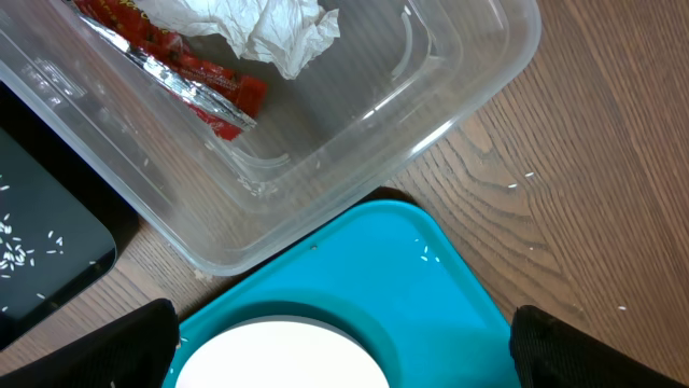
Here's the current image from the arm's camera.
### Would you say the spot at pixel 550,327 lies more than 20 centimetres from where the camera is?
Nope.

### Would you say the spot at pixel 51,349 lies more than 17 centimetres from where the camera is?
Yep.

### Would you say the spot at pixel 68,229 lies more than 60 centimetres from where the camera is?
Nope.

### Would you say the spot at pixel 27,146 lies more than 40 centimetres from where the camera is?
Nope.

### Would you say the spot at pixel 218,97 lies more than 33 centimetres from where the camera is?
Nope.

### Would you say the spot at pixel 545,133 lies more than 15 centimetres from where the camera is?
Yep.

### Tell me the distance between the camera and the spot at pixel 418,304. Give it in centimeters. Round it. Reply in plain English.
The spot at pixel 418,304 sits about 30 centimetres away.

